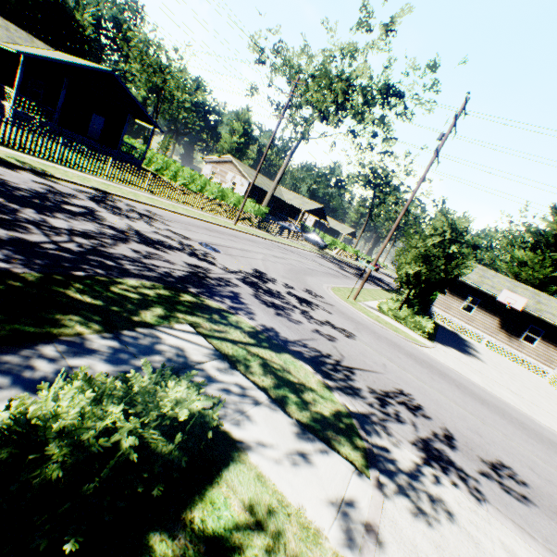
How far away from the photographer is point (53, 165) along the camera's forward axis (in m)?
14.2

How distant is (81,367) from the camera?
2918 mm

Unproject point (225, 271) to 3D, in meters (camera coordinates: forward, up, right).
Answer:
(11.10, 0.25, -1.99)

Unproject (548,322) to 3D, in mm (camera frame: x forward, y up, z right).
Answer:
(24019, -3619, 22067)

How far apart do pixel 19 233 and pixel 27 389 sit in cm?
505

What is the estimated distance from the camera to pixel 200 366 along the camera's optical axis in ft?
16.1

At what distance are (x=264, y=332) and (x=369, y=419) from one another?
3027mm

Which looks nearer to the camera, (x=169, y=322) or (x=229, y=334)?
(x=169, y=322)

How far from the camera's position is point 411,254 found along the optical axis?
16149 mm

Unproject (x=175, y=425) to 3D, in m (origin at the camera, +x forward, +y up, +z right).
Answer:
(3.05, -1.52, -1.07)

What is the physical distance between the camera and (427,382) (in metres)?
9.82

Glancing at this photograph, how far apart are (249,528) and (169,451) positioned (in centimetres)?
116

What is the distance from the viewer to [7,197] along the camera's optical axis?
8188 mm

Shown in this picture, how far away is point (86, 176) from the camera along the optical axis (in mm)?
15389

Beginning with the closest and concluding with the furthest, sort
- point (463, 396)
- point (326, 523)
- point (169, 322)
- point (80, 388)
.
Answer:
point (80, 388)
point (326, 523)
point (169, 322)
point (463, 396)

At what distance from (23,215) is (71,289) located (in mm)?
4017

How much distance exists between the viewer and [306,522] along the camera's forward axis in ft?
10.6

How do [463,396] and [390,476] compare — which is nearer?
[390,476]

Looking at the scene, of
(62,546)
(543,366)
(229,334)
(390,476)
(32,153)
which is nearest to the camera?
(62,546)

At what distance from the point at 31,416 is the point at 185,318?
12.6 ft

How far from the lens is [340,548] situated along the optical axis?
3.12 meters

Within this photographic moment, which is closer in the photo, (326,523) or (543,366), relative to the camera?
(326,523)

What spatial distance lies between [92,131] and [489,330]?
41.7m
